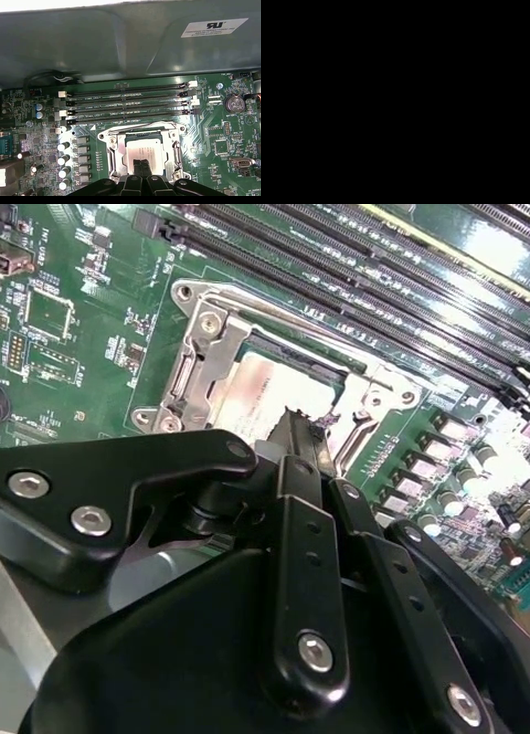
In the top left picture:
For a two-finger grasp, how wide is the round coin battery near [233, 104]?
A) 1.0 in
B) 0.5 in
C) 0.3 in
A) 1.0 in
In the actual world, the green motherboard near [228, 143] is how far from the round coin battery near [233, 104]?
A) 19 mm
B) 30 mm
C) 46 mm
C) 46 mm
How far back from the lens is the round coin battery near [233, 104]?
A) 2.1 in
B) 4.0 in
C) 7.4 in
C) 7.4 in
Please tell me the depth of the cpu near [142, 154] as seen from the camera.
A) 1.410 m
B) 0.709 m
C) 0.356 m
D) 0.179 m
D) 0.179 m
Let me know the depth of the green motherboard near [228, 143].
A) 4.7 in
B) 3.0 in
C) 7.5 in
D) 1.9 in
C) 7.5 in
